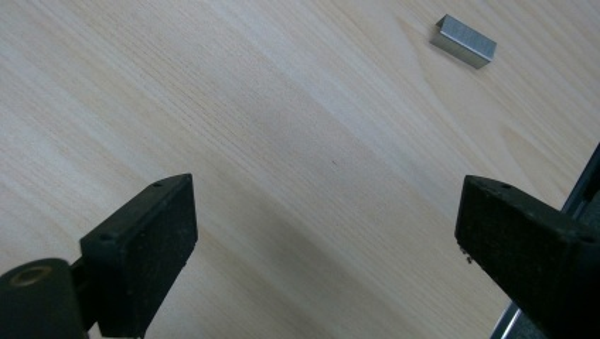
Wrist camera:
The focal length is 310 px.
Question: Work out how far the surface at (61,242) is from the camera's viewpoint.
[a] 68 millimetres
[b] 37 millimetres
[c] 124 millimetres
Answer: c

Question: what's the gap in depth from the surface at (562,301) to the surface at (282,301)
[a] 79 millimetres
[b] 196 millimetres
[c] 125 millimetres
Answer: a

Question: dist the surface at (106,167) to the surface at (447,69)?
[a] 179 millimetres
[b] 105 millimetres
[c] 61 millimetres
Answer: a

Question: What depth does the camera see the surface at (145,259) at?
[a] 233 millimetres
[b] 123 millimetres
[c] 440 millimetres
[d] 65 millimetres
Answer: d

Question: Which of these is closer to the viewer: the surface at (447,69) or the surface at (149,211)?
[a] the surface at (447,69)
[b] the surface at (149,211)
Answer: b

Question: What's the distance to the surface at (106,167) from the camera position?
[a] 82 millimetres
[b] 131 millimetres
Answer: b

